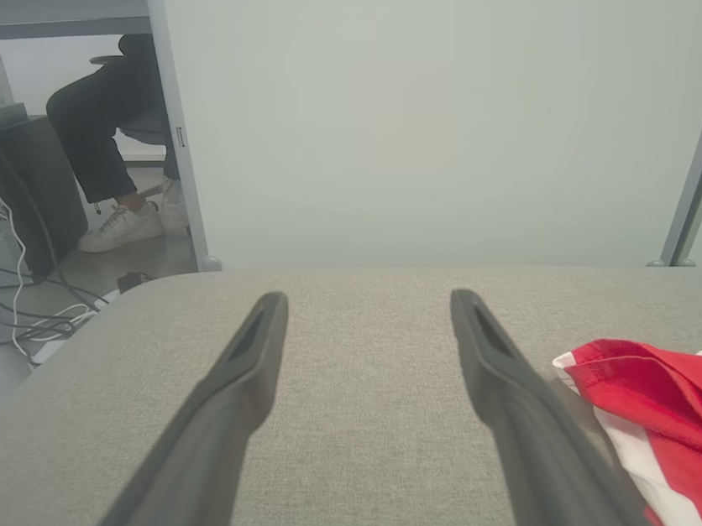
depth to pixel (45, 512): 25.3 cm.
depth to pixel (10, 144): 124.3 cm.
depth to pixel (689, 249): 81.9 cm.
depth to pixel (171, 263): 146.6 cm.
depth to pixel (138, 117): 154.9 cm.
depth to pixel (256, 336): 8.8 cm.
